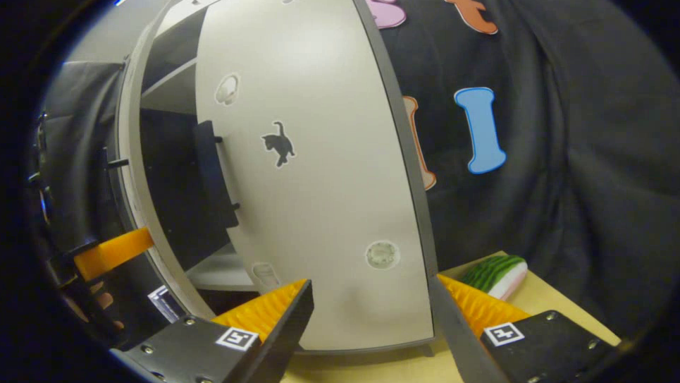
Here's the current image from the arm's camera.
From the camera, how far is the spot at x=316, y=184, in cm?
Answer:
26.0 cm
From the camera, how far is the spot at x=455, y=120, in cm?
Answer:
56.1 cm
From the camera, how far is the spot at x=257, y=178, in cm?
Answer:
26.7 cm
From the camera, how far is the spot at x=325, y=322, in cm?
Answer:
31.6 cm
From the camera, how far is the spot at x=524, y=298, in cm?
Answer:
37.4 cm
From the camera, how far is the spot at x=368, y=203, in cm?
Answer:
25.7 cm
